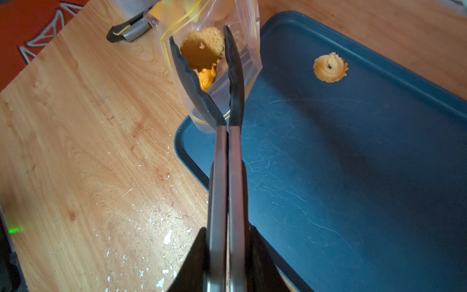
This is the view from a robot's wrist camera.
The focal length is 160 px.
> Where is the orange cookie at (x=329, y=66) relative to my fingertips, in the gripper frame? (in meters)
Right 0.14m, up 0.07m, forward 0.18m
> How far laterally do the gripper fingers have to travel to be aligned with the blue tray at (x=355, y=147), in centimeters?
Right 16cm
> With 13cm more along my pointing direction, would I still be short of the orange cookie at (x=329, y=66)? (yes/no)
Yes
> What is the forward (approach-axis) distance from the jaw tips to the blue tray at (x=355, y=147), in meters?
0.12m
